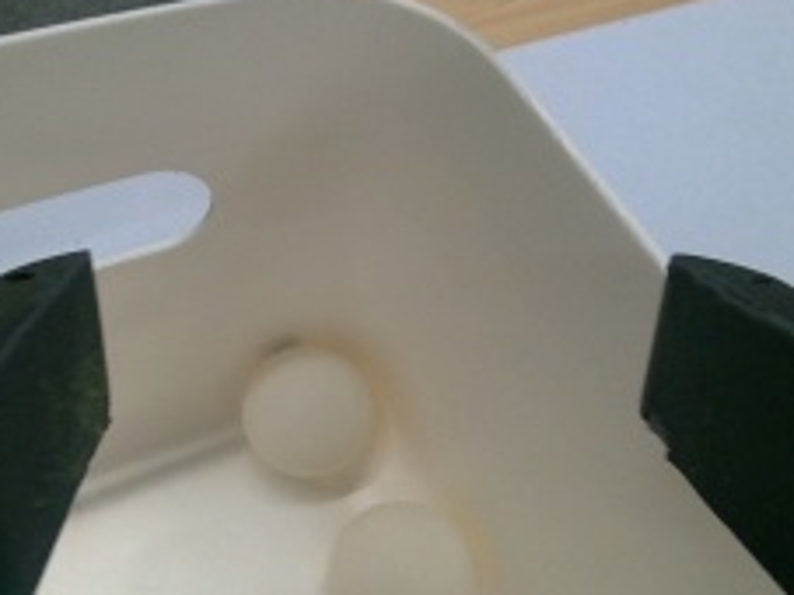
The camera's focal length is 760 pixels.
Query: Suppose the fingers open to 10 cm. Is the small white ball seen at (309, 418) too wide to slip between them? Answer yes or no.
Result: No.
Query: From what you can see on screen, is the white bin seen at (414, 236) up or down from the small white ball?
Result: up
